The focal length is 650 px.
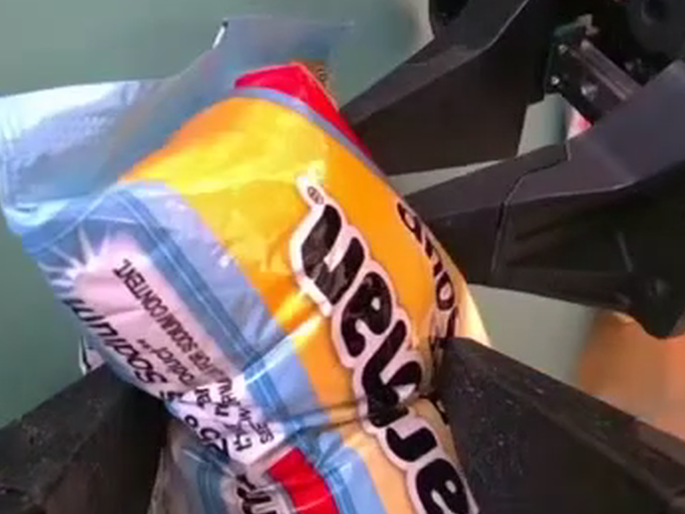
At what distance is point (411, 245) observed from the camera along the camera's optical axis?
0.103 metres

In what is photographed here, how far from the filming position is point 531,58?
0.169 m

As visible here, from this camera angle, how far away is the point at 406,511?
9.2 centimetres

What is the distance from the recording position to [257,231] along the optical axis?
82mm

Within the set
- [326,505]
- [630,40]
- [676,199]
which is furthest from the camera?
[630,40]

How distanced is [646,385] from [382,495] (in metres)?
0.336

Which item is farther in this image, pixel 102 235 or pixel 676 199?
pixel 676 199

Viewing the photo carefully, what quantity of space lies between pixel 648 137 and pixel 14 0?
0.383 ft

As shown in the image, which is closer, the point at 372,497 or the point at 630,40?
the point at 372,497

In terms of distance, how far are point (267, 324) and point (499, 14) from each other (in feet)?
0.367

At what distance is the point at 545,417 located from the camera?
3.16 inches

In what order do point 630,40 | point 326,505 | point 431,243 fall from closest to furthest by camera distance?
point 326,505 < point 431,243 < point 630,40

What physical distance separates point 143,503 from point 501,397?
51 mm

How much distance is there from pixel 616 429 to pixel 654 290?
7.4 cm

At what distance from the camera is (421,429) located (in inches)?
3.84

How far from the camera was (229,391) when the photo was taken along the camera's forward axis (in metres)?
0.084

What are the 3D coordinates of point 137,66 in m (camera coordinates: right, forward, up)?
(-0.041, 0.125, 0.039)

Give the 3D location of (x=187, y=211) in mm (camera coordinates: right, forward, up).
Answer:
(-19, 77, 6)

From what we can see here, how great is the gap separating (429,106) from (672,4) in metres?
0.053

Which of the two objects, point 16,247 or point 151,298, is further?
point 16,247

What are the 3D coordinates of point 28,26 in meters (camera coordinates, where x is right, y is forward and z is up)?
(-0.054, 0.104, 0.040)

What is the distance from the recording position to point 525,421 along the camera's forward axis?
8.4cm

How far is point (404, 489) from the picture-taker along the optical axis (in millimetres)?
92
